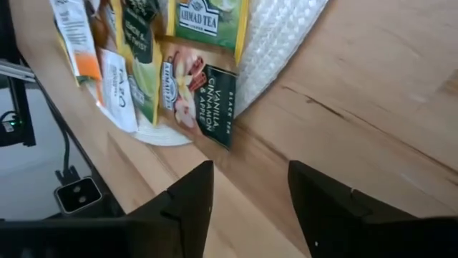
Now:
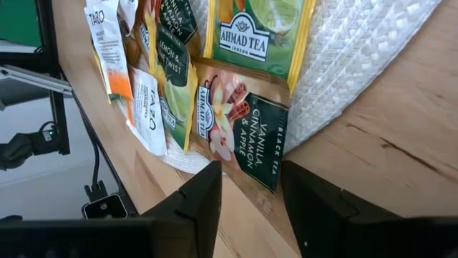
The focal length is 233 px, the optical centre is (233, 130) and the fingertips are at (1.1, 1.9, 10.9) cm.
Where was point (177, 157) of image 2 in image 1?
[147, 132]
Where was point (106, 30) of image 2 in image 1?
[71, 10]
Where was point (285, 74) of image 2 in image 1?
[233, 46]
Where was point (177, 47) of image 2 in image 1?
[141, 26]
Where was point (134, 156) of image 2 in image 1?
[106, 138]
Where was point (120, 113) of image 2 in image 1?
[89, 95]
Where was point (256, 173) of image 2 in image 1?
[214, 135]
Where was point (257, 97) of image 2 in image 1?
[212, 67]
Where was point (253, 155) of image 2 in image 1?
[211, 119]
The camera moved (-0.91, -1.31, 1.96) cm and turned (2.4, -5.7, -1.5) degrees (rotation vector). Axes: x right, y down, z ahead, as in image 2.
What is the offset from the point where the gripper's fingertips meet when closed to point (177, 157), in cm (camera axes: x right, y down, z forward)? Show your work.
In image 1: (147, 132)
Lens distortion: small
Corrected for the turn = (147, 132) rotated by (-2.4, 5.7, 1.5) degrees = (172, 140)
Parallax in y = 140 − 157 = -17 px
Pixels from centre = 140 − 130 = 10 px
Depth = (focal length × move down − pixels from centre × move ahead) / parallax = (233 × (-1.31) − 10 × 1.96) / (-17) = (-305.23 − 19.6) / (-17) = -324.83 / (-17) = 19.1 cm
Right of the camera = (x − centre x) × depth / focal length = (177 − 233) × 19.1 / 233 = -4.6 cm
Down from the camera = (y − centre y) × depth / focal length = (157 − 130) × 19.1 / 233 = 2.2 cm
Offset = (right, down, depth) − fingertips = (-4.6, 2.2, 19.1) − (1.1, 1.9, 10.9) = (-5.7, 0.3, 8.2) cm
Between the fingers? no
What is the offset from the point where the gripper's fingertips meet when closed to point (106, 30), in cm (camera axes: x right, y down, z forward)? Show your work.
In image 1: (71, 10)
Lens distortion: small
Corrected for the turn = (71, 10) rotated by (-2.4, 5.7, 1.5) degrees = (109, 25)
Parallax in y = 25 − 30 = -5 px, too small to triangulate
Estimated depth ≈ 20.0 cm
Right of the camera ≈ -11.0 cm
Down from the camera ≈ -8.7 cm
Offset = (right, down, depth) − fingertips = (-11.0, -8.7, 20.0) − (1.1, 1.9, 10.9) = (-12.1, -10.6, 9.1) cm
Between the fingers? no
